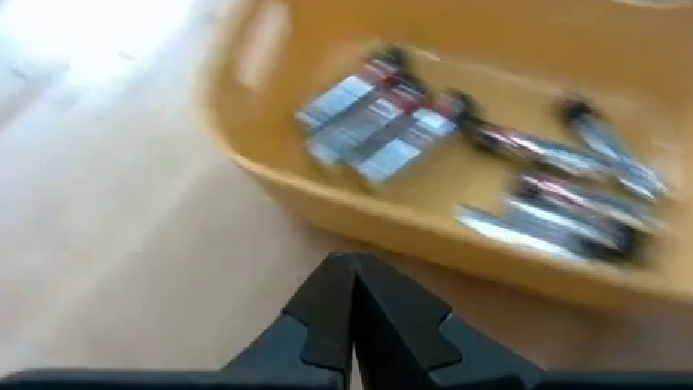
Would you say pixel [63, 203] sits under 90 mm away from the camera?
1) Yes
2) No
2
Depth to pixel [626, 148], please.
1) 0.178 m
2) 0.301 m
1
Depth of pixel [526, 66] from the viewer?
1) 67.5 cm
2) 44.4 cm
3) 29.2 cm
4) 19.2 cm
4
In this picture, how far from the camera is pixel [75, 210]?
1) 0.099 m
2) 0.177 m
2
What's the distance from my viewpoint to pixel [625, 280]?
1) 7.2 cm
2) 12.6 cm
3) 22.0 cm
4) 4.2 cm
2
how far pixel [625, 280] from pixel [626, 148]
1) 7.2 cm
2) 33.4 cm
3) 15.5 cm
1
